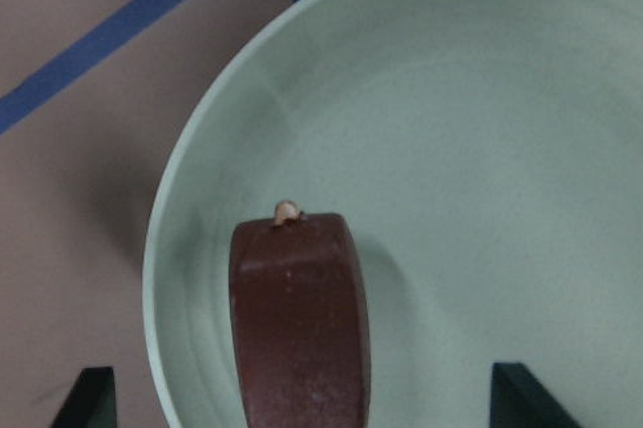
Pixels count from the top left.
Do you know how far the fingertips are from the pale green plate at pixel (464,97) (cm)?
The gap is 10 cm.
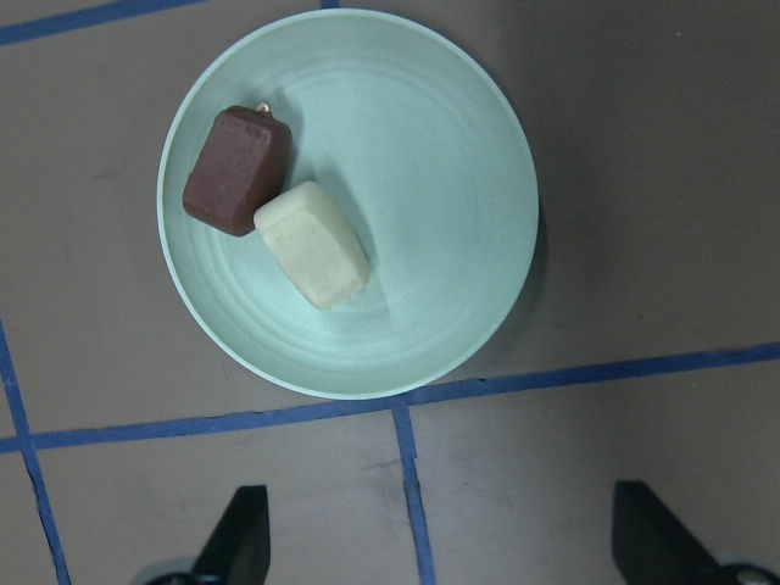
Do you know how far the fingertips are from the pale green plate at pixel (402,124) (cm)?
The gap is 21 cm.
